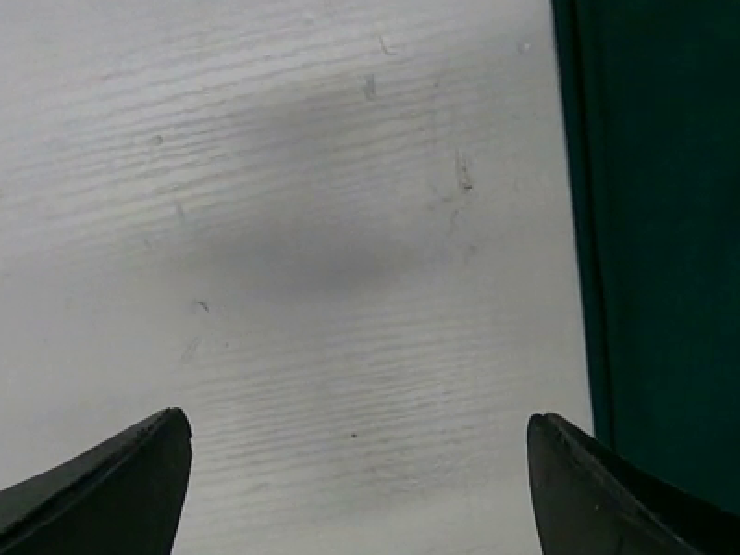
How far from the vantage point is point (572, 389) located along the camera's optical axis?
0.262 m

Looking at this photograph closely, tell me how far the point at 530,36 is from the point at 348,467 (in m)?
0.160

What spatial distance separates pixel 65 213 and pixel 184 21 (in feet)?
0.234

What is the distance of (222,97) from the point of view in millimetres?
235

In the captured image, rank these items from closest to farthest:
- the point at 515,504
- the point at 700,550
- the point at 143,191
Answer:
the point at 700,550
the point at 143,191
the point at 515,504

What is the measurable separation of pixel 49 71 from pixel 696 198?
0.712ft

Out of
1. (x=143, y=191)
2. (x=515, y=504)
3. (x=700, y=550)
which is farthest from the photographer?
(x=515, y=504)

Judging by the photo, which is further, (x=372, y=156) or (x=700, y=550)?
(x=372, y=156)

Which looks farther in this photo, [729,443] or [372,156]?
[729,443]

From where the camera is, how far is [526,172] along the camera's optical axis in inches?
9.76

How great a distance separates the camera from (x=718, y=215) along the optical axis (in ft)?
0.836

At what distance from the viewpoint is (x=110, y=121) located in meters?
0.234

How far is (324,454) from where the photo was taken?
0.848 ft

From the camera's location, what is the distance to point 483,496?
0.267m

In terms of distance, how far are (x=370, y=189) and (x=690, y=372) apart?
0.137 meters

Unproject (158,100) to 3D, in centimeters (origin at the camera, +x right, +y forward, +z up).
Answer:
(-6.7, 23.4, 5.5)

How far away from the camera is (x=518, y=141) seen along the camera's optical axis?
0.246 m

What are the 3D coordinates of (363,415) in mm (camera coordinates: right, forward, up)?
(-3, 257, -50)

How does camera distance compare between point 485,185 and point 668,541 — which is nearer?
point 668,541

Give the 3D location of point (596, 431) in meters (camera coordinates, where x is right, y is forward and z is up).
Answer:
(0.085, 0.265, -0.058)

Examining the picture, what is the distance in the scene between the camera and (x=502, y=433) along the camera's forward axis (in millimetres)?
263

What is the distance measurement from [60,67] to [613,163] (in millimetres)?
181

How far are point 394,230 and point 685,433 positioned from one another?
13.6 centimetres
